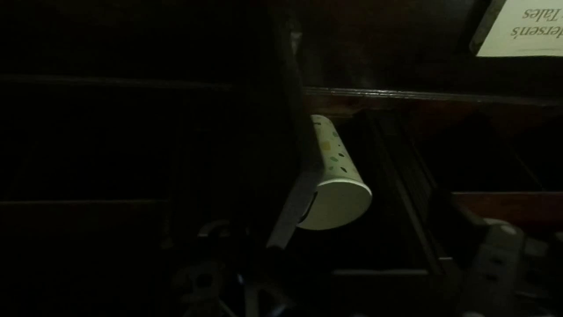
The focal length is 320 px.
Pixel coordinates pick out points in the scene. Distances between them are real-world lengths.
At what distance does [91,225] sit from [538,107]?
1.714 ft

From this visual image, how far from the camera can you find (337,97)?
372 millimetres

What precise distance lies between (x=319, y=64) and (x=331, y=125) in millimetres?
72

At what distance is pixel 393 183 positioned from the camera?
1.047ft

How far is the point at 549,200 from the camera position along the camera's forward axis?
1.108ft

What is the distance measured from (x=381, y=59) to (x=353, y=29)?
0.05 m

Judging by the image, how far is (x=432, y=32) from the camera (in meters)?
0.33

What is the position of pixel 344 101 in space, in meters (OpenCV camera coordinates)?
(0.071, -0.069, 0.377)

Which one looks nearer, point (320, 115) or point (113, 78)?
point (113, 78)

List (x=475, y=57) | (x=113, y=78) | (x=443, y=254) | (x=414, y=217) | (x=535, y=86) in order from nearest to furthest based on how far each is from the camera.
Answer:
(x=443, y=254) → (x=414, y=217) → (x=113, y=78) → (x=475, y=57) → (x=535, y=86)

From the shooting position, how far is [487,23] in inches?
12.31

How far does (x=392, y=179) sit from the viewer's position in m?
0.32

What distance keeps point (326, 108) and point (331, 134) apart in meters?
0.04

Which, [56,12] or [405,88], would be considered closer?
[56,12]

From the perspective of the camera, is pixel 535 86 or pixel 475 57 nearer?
pixel 475 57

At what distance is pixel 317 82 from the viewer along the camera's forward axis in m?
0.36

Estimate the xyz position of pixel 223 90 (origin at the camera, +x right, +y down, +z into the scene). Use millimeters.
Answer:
(-65, -76, 346)

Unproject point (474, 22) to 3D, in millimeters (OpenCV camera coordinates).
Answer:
(192, -138, 323)

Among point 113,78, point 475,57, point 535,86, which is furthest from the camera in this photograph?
point 535,86

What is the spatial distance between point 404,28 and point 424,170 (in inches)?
5.63

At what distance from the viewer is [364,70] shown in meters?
0.35

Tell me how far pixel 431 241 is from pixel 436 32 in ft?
0.68

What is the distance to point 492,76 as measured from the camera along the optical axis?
14.93 inches
